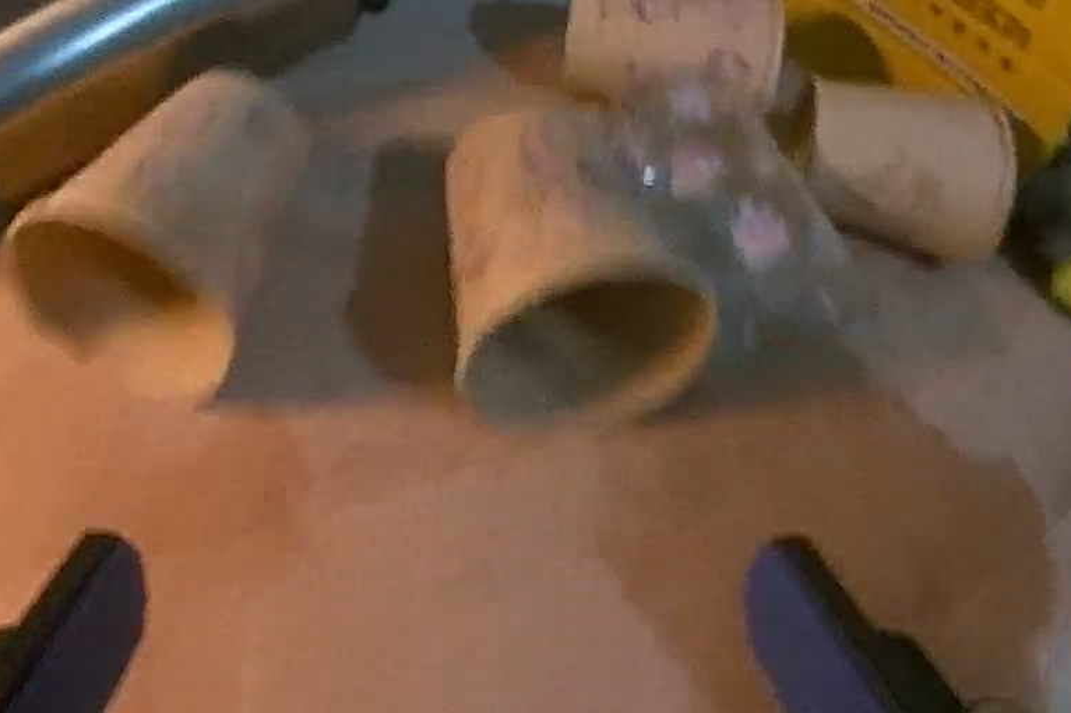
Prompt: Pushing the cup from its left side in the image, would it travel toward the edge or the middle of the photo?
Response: the middle

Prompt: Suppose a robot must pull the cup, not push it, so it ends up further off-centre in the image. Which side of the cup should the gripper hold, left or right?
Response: left

